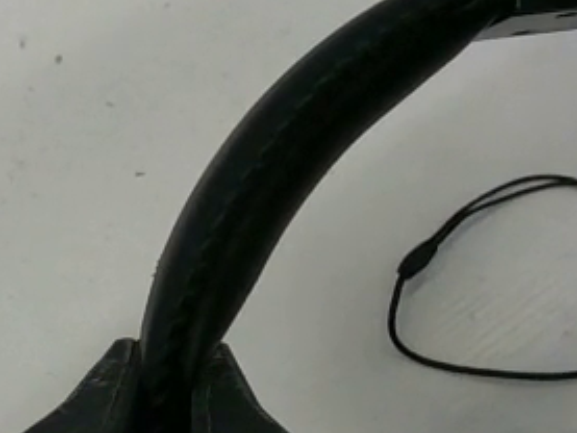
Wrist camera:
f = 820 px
* **sensor-to-point at x=132, y=219 distance (centimeters):** 41.8
* **depth reading for the point at x=151, y=163 (centimeters):** 43.2
* **the point at x=34, y=357 z distance from camera (centimeters):** 38.5
* **depth at the point at x=251, y=202 (centimeters):** 11.4
